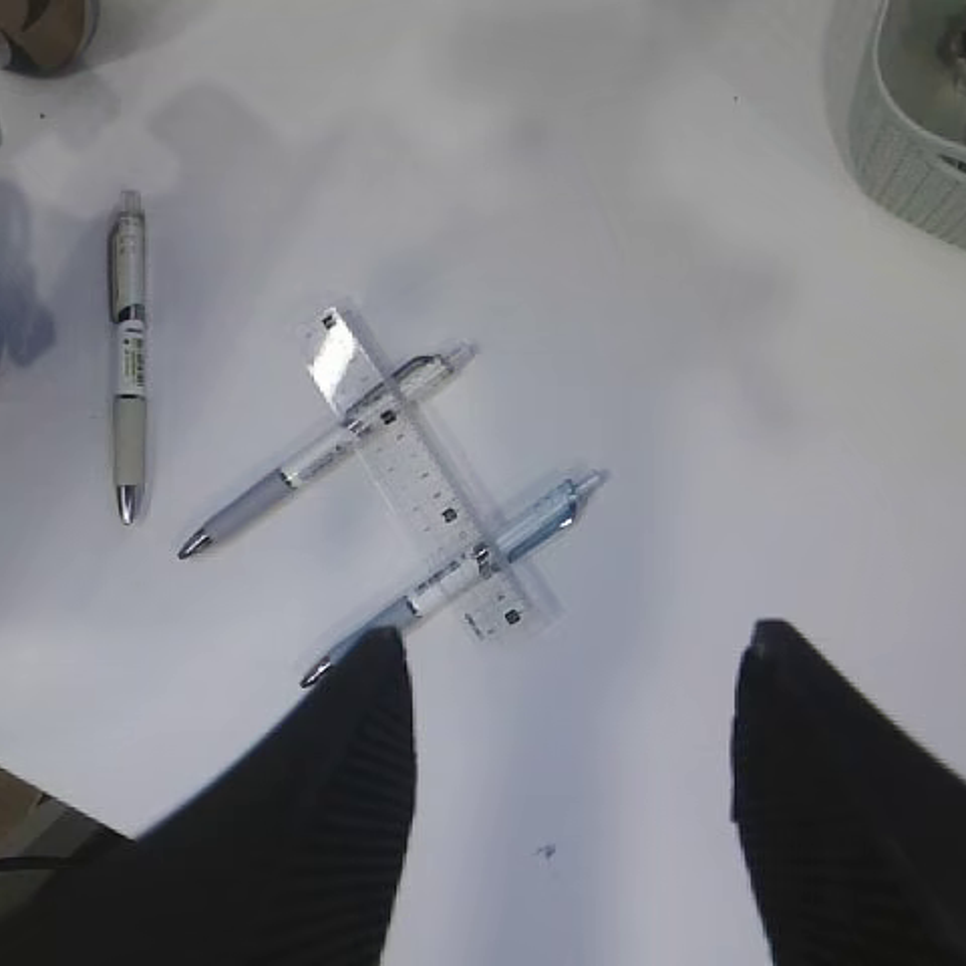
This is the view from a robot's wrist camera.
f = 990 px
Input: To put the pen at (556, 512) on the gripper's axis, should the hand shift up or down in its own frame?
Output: Go down.
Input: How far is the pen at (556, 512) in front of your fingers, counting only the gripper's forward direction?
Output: 26.6 centimeters more.
